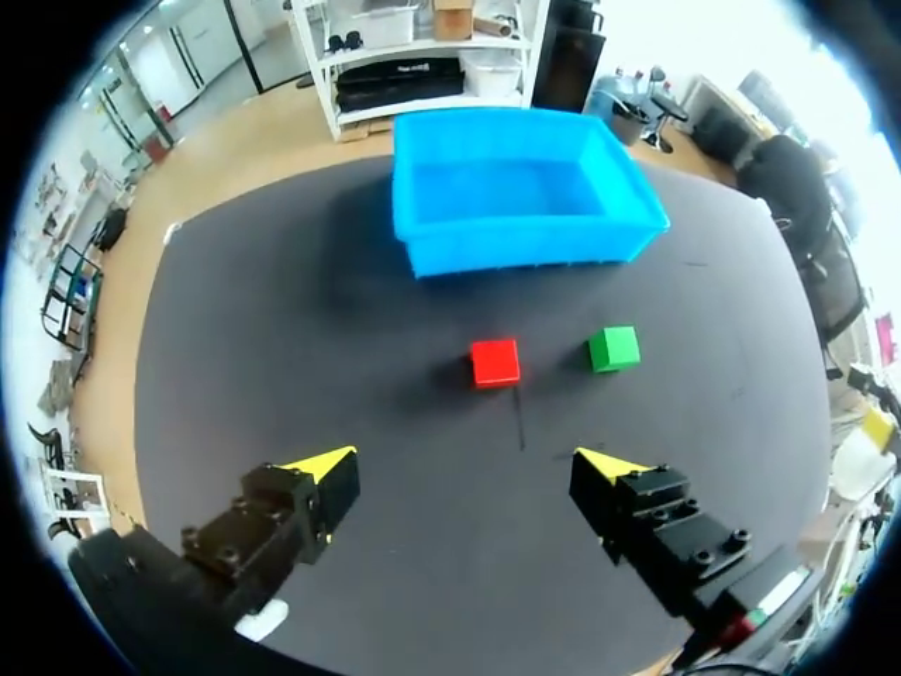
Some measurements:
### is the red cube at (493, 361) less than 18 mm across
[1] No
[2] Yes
[1] No

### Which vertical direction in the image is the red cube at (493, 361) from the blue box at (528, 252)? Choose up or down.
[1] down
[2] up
[1] down

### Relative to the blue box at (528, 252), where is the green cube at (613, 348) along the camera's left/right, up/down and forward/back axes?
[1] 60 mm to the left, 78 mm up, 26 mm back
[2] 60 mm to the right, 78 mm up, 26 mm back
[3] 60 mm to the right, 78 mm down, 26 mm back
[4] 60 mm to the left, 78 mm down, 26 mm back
[3] 60 mm to the right, 78 mm down, 26 mm back

